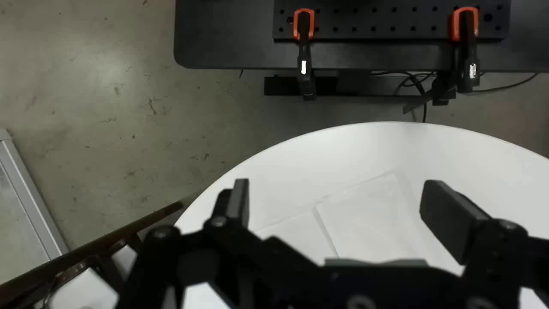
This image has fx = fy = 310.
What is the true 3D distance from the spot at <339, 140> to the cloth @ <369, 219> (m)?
roughly 0.14 metres
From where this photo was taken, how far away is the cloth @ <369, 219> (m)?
Its depth is about 0.51 metres.
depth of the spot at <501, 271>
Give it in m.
Roughly 0.09 metres from the viewpoint.
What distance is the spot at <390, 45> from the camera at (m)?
0.44 metres, roughly.
